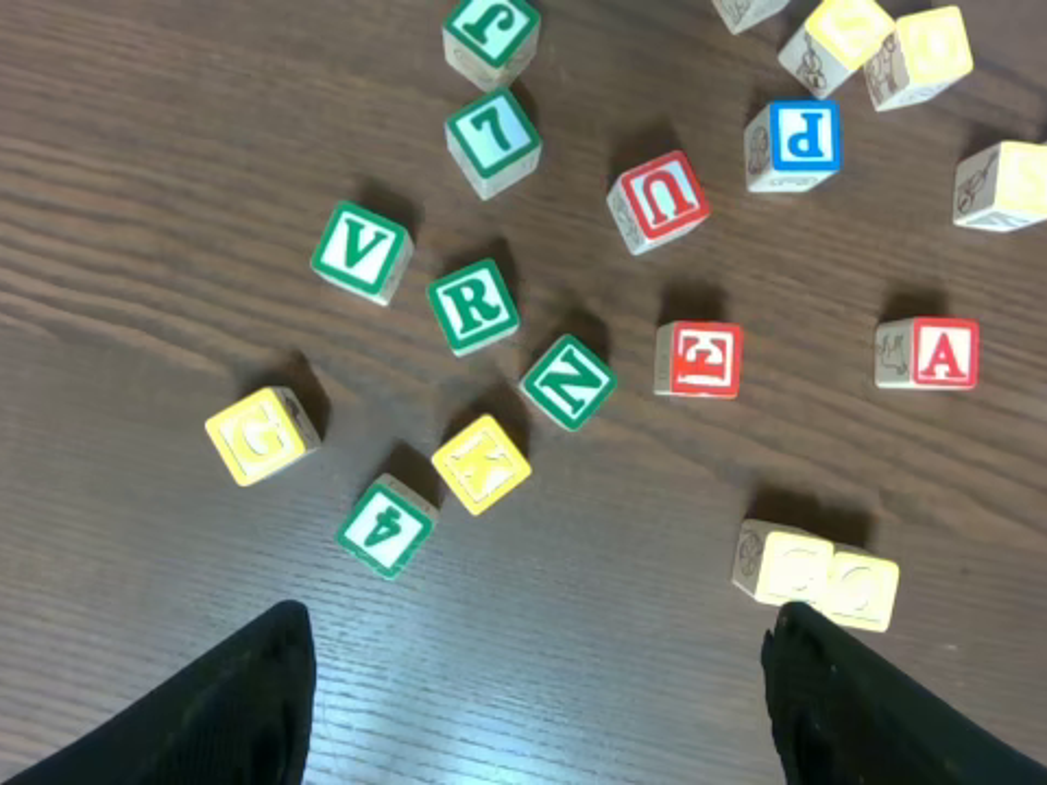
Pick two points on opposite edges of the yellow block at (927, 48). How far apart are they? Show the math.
True size ≈ 2.9 cm
Edge pixels: (904, 54), (968, 39)
Apparent size = sqrt((968 - 904)^2 + (54 - 39)^2) = 66 px
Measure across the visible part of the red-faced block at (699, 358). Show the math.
True size ≈ 3.0 cm
Edge pixels: (699, 323), (699, 395)
Apparent size = 395 - 323 = 72 px
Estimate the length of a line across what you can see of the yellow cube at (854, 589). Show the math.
True size ≈ 2.9 cm
Edge pixels: (829, 584), (895, 598)
Apparent size = sqrt((895 - 829)^2 + (598 - 584)^2) = 67 px
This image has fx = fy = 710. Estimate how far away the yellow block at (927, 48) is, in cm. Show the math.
Distance = focal length * true size / apparent size = 710 * 2.9 / 66 = 31.2 cm
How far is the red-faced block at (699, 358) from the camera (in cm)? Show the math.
Distance = focal length * true size / apparent size = 710 * 3.0 / 72 = 29.6 cm
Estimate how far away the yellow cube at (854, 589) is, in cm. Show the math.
Distance = focal length * true size / apparent size = 710 * 2.9 / 67 = 30.7 cm
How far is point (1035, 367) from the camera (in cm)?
33.5
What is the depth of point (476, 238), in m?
0.316
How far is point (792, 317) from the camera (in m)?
0.326
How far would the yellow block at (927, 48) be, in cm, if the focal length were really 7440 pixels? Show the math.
Distance = focal length * true size / apparent size = 7440 * 2.9 / 66 = 326.9 cm
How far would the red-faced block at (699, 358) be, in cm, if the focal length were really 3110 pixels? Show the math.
Distance = focal length * true size / apparent size = 3110 * 3.0 / 72 = 129.6 cm
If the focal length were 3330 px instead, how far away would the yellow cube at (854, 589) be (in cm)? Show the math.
Distance = focal length * true size / apparent size = 3330 * 2.9 / 67 = 144.1 cm
